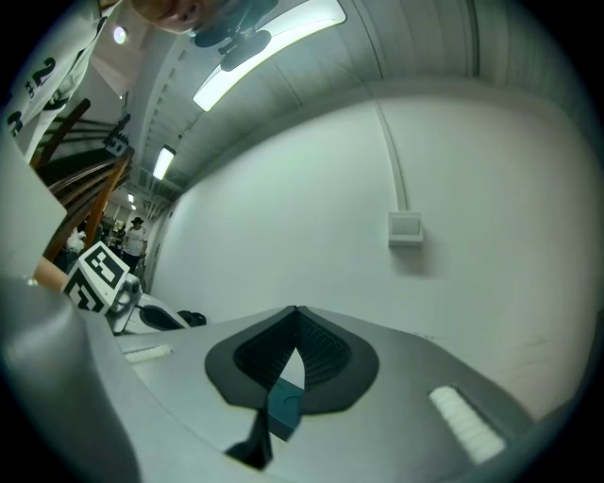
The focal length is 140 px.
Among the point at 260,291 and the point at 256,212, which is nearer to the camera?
the point at 260,291

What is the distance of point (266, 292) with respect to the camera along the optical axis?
50.2 centimetres

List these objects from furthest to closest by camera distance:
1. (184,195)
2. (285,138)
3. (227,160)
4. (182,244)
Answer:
(184,195) → (227,160) → (182,244) → (285,138)

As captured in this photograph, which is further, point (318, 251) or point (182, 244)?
point (182, 244)

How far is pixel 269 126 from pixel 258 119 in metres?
0.251

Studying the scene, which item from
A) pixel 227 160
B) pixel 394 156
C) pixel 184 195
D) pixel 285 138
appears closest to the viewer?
pixel 394 156

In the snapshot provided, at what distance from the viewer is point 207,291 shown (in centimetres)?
71.5

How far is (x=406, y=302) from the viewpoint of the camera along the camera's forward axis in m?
0.282

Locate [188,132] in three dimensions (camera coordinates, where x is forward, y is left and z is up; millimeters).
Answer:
(1292, 1438, 1361)

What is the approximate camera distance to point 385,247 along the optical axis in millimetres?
353

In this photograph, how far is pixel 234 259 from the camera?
0.663 meters

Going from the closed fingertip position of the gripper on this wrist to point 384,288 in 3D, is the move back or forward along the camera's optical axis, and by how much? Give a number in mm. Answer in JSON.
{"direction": "forward", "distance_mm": 215}

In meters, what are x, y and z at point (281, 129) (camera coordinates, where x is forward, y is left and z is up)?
(0.937, 0.142, 0.835)

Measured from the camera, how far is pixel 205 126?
1244 mm

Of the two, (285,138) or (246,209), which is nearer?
(246,209)

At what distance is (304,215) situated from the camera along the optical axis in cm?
53.2

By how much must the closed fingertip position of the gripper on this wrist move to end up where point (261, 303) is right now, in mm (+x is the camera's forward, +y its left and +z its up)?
(388, 136, -190)

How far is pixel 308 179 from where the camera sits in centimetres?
58.9

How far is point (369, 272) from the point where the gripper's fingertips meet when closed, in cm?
31.6

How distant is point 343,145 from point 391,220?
0.436m

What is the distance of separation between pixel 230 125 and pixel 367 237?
1809mm

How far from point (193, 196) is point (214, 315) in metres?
1.677

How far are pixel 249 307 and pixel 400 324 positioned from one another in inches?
20.17

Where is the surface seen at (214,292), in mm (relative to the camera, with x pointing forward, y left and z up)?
(669, 457, -293)

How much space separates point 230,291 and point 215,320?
19.2 centimetres

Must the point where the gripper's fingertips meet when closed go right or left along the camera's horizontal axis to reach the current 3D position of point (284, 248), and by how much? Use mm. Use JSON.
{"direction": "left", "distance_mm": 51}

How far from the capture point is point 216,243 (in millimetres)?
815
